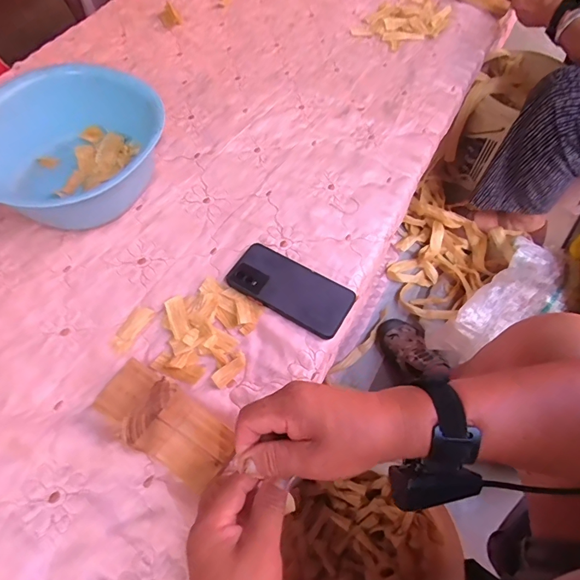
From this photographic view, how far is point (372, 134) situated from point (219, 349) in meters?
0.463

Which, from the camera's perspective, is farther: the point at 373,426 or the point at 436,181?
the point at 436,181

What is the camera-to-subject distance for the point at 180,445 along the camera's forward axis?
43.2cm

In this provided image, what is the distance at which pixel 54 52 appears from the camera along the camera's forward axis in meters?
0.794

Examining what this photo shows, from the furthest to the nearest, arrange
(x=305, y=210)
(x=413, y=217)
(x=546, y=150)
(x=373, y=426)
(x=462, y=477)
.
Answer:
(x=413, y=217)
(x=546, y=150)
(x=305, y=210)
(x=462, y=477)
(x=373, y=426)

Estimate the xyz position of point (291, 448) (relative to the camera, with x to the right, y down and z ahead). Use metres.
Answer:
(0.001, 0.118, 0.302)

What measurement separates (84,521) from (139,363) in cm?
16.6

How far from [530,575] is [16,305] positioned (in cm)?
68.8

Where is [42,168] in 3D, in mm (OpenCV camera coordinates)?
(-391, -192, 646)

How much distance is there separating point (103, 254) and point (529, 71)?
1068 mm

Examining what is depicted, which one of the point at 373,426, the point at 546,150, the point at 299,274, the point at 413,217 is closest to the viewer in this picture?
the point at 373,426

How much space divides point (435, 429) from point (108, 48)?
2.977 feet

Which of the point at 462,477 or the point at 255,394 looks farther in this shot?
the point at 255,394

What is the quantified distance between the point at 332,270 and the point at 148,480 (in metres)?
0.342

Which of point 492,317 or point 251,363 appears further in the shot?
point 492,317

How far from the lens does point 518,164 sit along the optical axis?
77.3 cm

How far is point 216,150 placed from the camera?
682 millimetres

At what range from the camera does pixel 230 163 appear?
26.40 inches

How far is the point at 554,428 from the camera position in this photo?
11.91 inches

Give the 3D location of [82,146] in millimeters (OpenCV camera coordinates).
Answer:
(-331, -229, 651)

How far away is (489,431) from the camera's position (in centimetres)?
30.6

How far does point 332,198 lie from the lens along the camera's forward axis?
0.635m

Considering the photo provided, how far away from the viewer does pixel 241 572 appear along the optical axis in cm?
27.5
